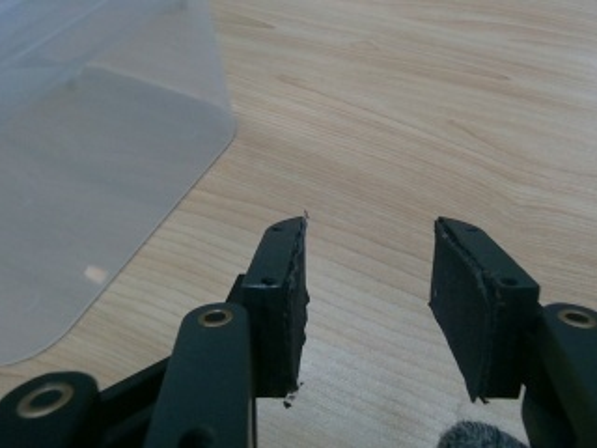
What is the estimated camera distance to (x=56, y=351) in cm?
17.7

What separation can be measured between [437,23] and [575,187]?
6.73 inches

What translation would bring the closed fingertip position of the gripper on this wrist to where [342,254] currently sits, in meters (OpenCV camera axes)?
(0.002, 0.008, 0.080)

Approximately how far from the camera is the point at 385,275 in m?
0.182

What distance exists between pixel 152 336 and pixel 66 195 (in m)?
0.066

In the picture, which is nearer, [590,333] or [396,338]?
[590,333]

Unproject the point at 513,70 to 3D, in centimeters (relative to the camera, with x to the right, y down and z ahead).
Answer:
(14.5, -10.4, 26.0)

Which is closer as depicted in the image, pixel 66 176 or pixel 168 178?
pixel 66 176

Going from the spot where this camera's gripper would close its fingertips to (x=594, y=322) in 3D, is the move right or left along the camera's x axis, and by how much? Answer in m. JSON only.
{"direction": "right", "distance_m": 0.031}

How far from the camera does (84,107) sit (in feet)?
0.495

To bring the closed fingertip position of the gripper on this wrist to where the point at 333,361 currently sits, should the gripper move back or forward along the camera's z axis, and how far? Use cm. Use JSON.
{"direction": "forward", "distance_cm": 5.2}

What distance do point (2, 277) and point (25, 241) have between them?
0.014 meters

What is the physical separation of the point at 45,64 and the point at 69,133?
0.025 metres

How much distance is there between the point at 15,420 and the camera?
0.178 feet

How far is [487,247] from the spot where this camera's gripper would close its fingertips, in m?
0.035

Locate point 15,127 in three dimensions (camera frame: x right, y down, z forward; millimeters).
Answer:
(-86, -30, 132)

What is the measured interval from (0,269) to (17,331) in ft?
0.106

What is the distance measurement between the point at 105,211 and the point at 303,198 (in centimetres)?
9.1

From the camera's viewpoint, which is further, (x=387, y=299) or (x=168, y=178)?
(x=168, y=178)

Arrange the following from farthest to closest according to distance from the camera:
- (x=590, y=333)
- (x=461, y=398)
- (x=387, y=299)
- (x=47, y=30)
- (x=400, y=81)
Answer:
(x=400, y=81) → (x=387, y=299) → (x=461, y=398) → (x=47, y=30) → (x=590, y=333)

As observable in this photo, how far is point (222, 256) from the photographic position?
0.645 ft

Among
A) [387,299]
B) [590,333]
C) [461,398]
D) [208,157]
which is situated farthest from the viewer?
[208,157]

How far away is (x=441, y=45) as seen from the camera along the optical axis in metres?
0.282

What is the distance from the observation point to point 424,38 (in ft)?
0.949

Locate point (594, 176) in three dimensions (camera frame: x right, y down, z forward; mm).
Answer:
(159, -26, 203)

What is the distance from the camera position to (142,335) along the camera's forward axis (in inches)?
7.00

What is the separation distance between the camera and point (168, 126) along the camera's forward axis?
19.3 centimetres
